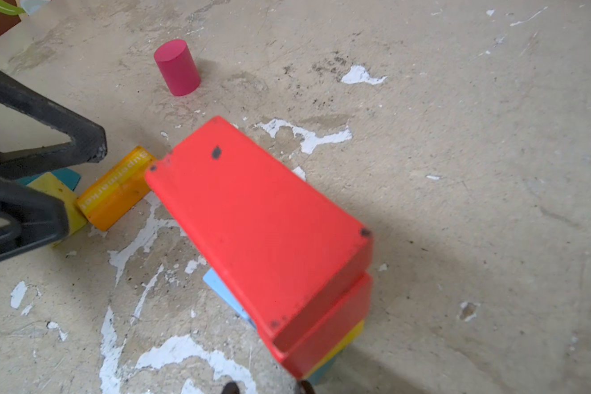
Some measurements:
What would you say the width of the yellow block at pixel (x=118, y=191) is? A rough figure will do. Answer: 3 cm.
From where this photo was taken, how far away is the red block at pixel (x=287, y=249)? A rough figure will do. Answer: 6 cm.
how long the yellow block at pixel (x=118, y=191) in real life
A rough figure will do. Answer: 6 cm.
